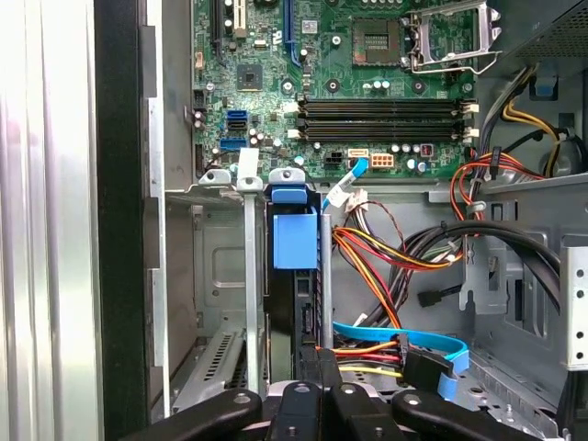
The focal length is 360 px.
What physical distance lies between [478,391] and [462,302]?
6.7cm

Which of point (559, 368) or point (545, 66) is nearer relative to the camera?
point (559, 368)

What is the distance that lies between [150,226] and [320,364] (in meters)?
0.095

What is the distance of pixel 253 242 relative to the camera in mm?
179

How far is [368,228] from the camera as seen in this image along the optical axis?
306 mm

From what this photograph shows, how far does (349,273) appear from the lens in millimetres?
335

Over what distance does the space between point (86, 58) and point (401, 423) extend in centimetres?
37.4

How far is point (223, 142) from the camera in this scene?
0.311m

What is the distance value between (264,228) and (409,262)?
5.10 inches

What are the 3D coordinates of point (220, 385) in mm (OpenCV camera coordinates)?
(-43, 95, 214)

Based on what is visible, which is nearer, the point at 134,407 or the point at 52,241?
the point at 134,407

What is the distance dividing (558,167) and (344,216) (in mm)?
207

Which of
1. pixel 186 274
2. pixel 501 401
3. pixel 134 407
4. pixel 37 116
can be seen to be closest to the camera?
pixel 134 407

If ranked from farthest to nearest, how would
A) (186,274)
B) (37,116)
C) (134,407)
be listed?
(37,116)
(186,274)
(134,407)

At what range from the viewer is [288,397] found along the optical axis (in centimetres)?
10.2

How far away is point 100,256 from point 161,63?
3.55 inches

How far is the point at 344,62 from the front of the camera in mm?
317

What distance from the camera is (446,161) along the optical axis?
1.055 ft

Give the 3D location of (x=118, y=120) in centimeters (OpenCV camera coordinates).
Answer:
(-7.6, -4.5, 15.6)

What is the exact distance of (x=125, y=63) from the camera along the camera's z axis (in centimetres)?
15.6

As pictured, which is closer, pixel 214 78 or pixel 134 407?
pixel 134 407

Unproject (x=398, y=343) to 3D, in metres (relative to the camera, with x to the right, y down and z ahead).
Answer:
(0.052, 0.059, 0.182)

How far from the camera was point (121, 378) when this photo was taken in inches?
6.23
